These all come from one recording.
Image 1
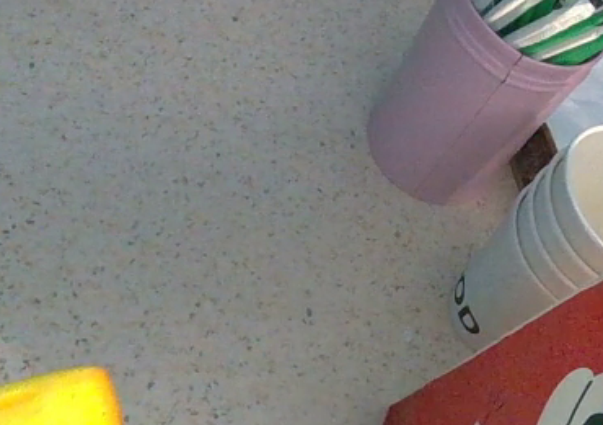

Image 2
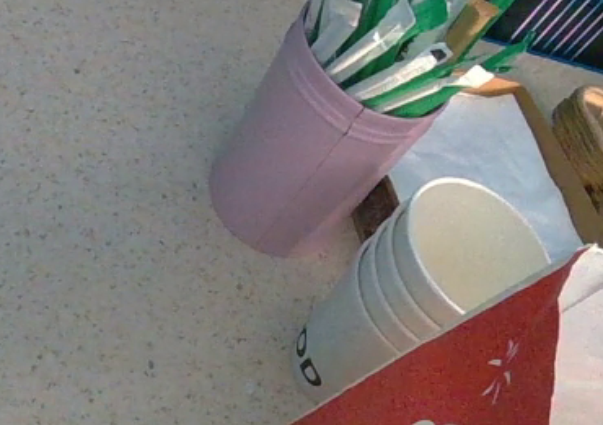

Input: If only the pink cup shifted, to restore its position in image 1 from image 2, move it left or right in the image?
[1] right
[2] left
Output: [1]
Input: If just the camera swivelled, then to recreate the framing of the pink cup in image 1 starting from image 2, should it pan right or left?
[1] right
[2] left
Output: [2]
